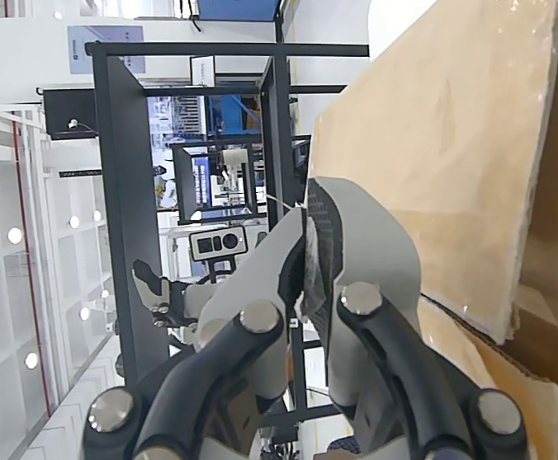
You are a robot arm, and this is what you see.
From where the picture was taken, pixel (144, 432) is about 6.9 cm away.
The distance between the lens and pixel (56, 36) is 305.0 cm.
Taking depth into account, pixel (474, 79) and pixel (56, 36) are 370.3 cm apart.
The Euclidean distance from pixel (144, 432) to pixel (475, 329) measures 10.6 cm.
The distance of pixel (125, 456) from pixel (475, 143) is about 12.6 cm.
